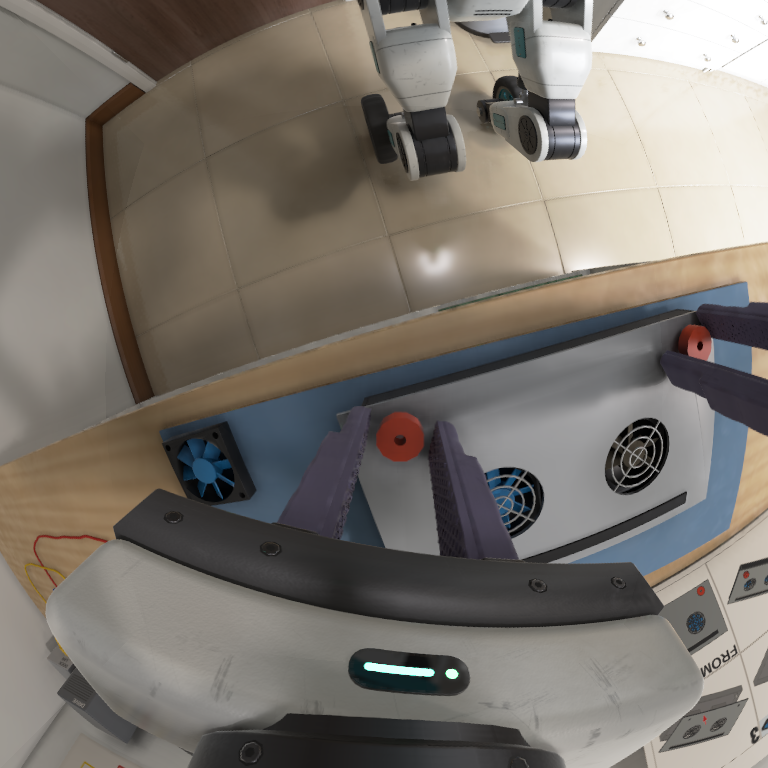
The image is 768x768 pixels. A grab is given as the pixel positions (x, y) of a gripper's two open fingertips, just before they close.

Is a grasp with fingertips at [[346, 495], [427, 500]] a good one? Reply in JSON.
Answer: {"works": false, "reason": "misses"}

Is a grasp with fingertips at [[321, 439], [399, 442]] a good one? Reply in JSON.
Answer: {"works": false, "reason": "finger_hits_object"}

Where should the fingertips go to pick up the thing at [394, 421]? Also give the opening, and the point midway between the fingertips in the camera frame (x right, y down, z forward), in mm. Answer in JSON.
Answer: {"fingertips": [[360, 429], [440, 432]], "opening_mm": 47, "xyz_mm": [10, 28, 206]}

